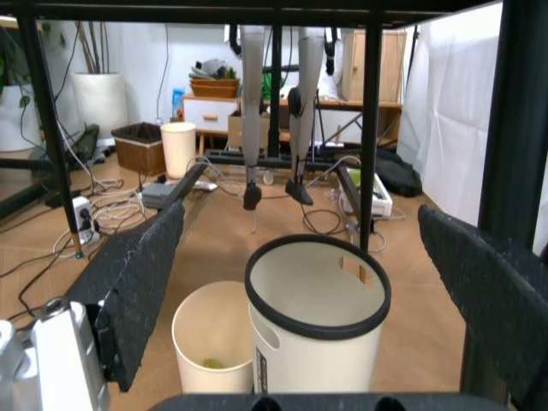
1. Looking at this photo, what's the depth of the spot at 438,131 in meters?
1.53 metres
2. Compute the depth of the spot at 515,224 in camera coordinates. (Unit: meters)
0.27 metres
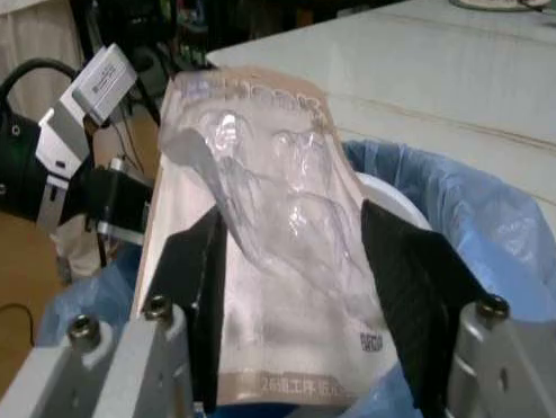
3. Looking at this photo, what's the depth of the spot at 369,129 in meters?
0.40 metres
4. Compute the depth of the spot at 550,159 in camera coordinates. (Unit: meters)
0.33 metres
